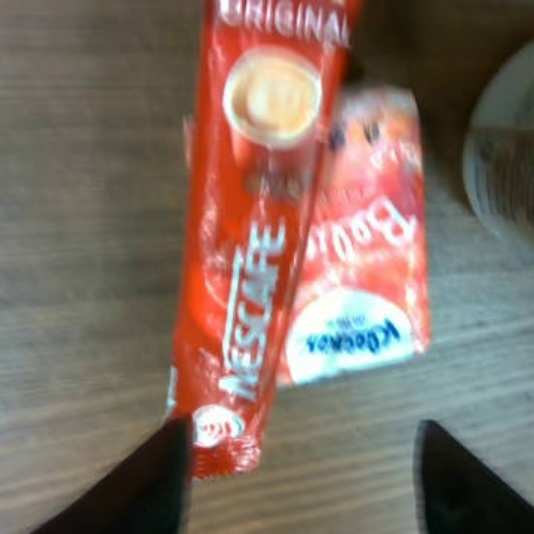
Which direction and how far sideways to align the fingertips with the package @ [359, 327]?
right by 1.4 centimetres

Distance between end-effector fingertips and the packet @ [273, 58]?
about 7.2 centimetres

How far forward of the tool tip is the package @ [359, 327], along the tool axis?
about 3.0 centimetres

